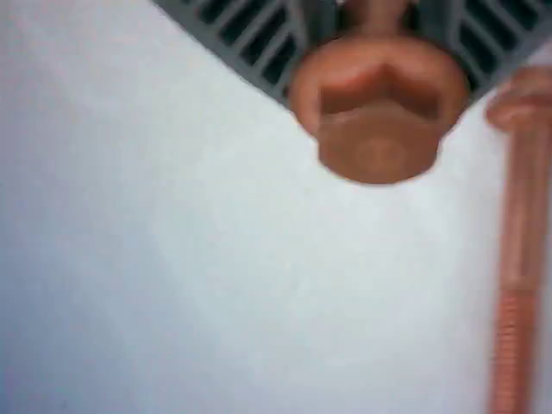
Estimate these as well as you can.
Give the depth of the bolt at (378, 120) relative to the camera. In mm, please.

About 70 millimetres.

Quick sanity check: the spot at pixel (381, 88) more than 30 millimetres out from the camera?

Yes.

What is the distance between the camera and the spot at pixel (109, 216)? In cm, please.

Roughly 18.7 centimetres.

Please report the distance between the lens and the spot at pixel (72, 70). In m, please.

That's 0.159 metres.

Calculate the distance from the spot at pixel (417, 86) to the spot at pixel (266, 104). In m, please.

They're about 0.099 metres apart.

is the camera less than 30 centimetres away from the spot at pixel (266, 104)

Yes.

